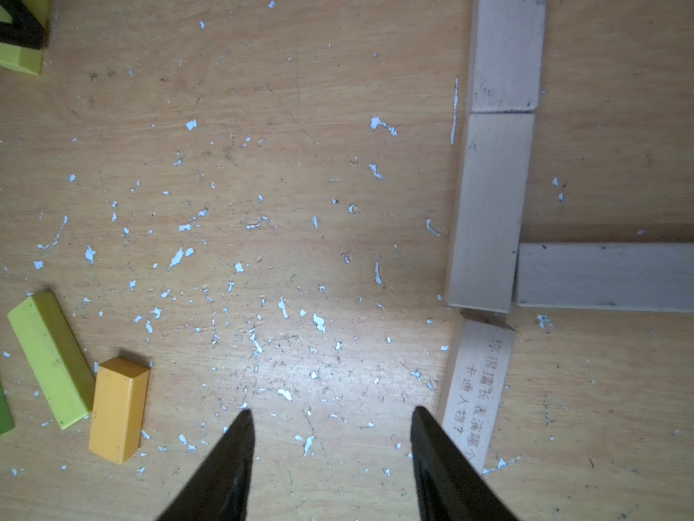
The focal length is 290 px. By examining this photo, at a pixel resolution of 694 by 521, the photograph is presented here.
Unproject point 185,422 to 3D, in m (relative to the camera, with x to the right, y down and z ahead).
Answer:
(-0.113, 0.105, 0.194)

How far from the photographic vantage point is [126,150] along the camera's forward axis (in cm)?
18.6

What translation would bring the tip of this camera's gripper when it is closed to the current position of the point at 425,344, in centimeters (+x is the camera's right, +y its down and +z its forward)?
(5.1, -0.6, 7.4)

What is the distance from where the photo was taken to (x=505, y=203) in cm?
14.6

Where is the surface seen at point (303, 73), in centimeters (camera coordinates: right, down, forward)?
(-2.6, -10.2, 16.8)

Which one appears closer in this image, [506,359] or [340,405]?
[506,359]

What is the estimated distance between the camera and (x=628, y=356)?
15.7 cm

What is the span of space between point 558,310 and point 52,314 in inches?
12.80

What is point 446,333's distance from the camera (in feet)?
0.551

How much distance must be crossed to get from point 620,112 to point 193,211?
0.236 m

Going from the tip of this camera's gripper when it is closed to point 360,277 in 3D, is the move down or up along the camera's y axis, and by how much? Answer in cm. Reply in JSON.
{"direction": "up", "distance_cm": 4.1}

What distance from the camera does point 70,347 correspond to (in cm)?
19.6

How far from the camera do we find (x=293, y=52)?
6.61 inches

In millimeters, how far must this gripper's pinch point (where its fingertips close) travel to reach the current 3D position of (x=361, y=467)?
109

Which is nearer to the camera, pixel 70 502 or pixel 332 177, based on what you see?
pixel 332 177

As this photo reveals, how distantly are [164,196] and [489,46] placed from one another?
201mm

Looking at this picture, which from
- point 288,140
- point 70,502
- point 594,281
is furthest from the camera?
point 70,502

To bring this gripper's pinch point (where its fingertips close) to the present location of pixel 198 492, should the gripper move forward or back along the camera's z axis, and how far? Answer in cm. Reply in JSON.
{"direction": "back", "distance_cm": 3.4}

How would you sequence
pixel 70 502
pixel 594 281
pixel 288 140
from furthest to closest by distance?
pixel 70 502 → pixel 288 140 → pixel 594 281

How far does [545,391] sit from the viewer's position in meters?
0.163

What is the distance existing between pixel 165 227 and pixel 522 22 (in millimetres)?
222

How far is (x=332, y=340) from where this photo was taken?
0.580 ft

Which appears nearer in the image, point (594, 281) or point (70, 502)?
point (594, 281)

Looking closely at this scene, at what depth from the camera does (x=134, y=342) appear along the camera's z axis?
0.195 m

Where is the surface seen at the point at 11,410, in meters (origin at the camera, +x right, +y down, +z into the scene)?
(-0.273, 0.114, 0.215)

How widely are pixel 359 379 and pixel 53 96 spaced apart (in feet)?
0.918

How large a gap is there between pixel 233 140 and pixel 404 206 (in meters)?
0.112
